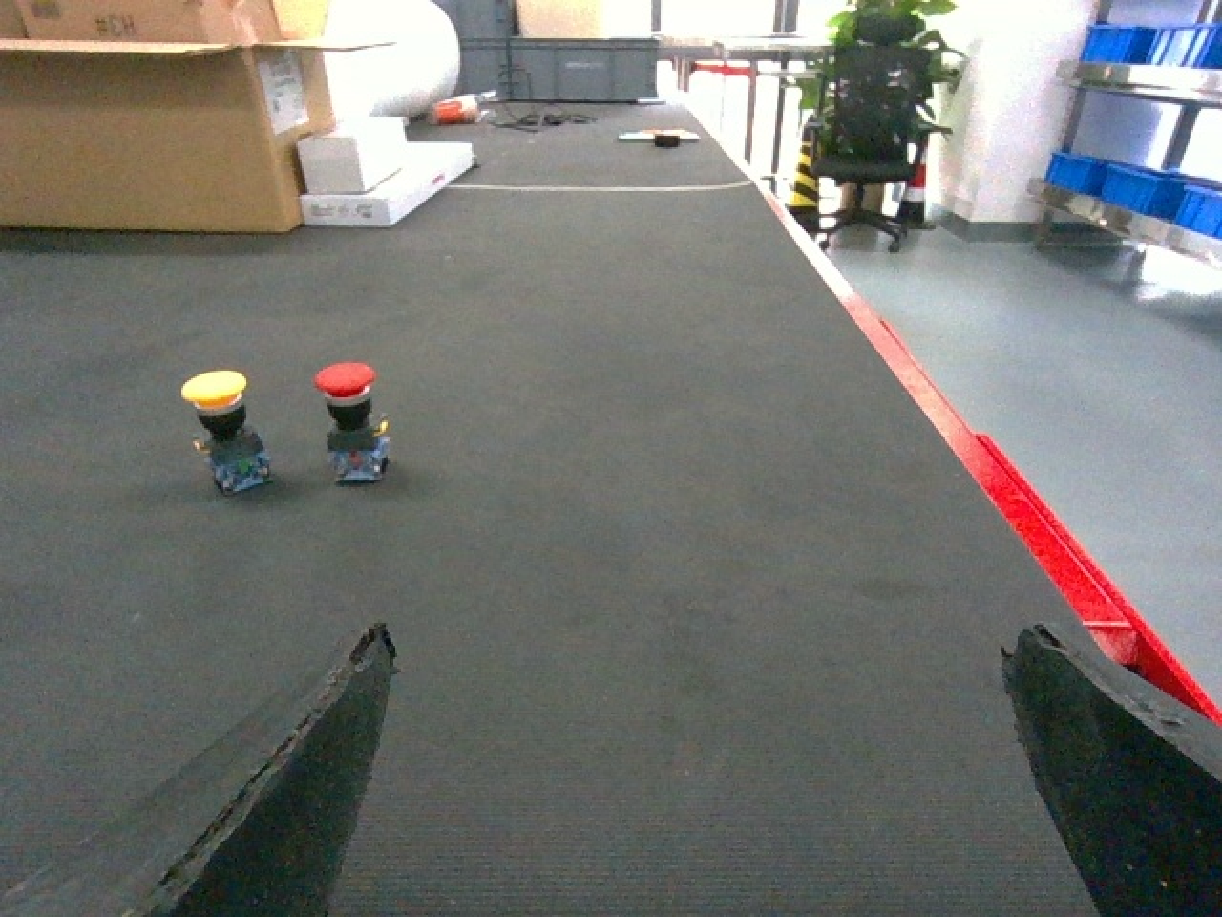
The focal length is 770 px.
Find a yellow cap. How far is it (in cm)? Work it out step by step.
Pixel: (214, 390)
Edge pixels: (182, 390), (243, 390)
Size in pixels = 243 - 182 = 61 px
True size ≈ 3.8 cm
Distance = focal length · true size / size in pixels = 770 · 3.8 / 61 = 48.0 cm
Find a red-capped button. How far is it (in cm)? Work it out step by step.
Pixel: (340, 381)
Edge pixels: (316, 381), (373, 381)
Size in pixels = 373 - 316 = 57 px
True size ≈ 3.8 cm
Distance = focal length · true size / size in pixels = 770 · 3.8 / 57 = 51.3 cm
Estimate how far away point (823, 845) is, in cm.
31.4
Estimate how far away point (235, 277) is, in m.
0.961
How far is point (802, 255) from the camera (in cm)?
106.2
